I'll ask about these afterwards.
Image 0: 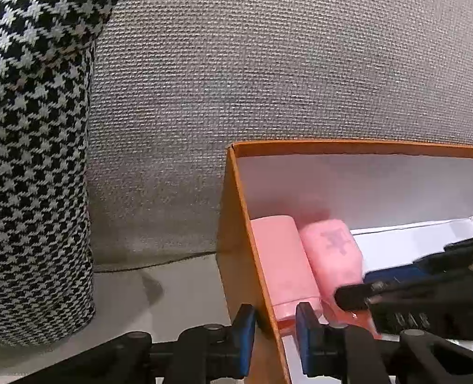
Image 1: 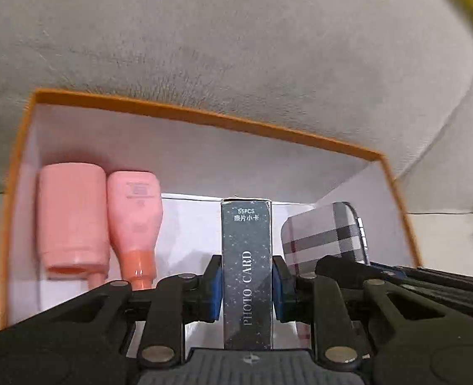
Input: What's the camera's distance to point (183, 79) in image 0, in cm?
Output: 18.3 cm.
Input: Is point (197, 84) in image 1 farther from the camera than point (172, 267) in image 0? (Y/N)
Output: N.
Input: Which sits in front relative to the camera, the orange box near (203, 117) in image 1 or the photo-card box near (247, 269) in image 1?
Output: The photo-card box.
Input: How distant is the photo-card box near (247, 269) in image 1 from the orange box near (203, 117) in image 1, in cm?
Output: 10.5 cm.
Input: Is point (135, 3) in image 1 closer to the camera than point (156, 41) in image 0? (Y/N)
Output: Y.
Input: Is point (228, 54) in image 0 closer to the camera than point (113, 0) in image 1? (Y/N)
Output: N.
